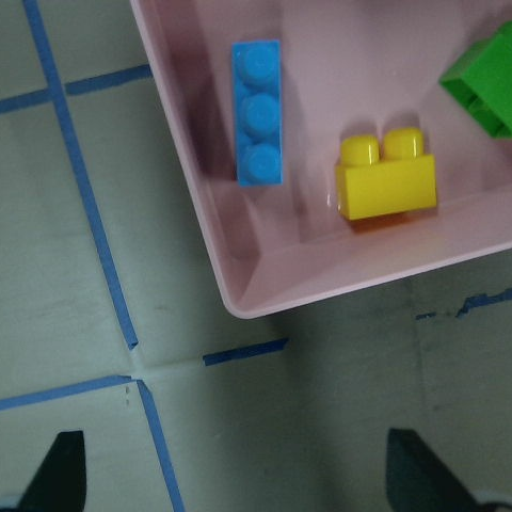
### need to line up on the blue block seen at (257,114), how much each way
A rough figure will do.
0.02 metres to the right, 0.13 metres up

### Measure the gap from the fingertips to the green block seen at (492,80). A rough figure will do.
0.31 metres

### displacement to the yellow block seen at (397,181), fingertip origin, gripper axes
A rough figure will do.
0.13 metres to the right, 0.09 metres up, 0.21 metres forward

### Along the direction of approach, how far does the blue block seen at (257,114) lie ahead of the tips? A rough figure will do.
0.17 metres

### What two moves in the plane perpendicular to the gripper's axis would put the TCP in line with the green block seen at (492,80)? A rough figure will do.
0.18 metres to the right, 0.16 metres up

